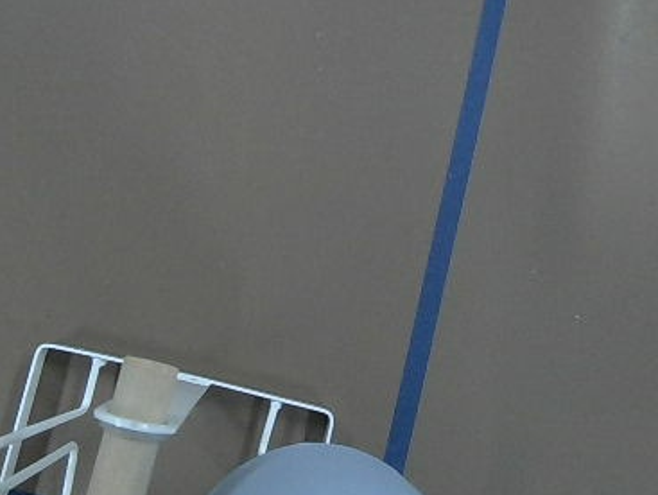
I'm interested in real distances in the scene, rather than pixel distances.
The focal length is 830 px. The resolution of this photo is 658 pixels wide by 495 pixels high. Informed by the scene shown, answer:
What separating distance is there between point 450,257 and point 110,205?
15.0 centimetres

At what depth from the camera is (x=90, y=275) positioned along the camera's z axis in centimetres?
35.6

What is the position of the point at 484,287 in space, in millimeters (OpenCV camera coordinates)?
(69, 18, 368)

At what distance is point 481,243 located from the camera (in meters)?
0.370

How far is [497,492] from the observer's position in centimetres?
36.1

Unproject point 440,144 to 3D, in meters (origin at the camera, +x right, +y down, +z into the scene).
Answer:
(0.049, -0.046, 0.372)

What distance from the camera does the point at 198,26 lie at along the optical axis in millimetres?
369

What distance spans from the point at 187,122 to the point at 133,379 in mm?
198

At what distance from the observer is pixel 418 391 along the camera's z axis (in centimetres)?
36.1

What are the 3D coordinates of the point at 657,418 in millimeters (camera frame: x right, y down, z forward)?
(145, 76, 369)

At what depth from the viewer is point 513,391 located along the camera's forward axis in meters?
0.365

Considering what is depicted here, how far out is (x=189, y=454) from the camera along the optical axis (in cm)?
35.1

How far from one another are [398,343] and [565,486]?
96mm

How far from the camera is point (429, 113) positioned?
0.373 m

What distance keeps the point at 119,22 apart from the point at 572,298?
0.234 meters

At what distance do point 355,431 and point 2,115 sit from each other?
205mm

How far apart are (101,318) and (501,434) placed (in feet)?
0.592

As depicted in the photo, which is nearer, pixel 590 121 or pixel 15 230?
pixel 15 230

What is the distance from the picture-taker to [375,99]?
1.220 feet
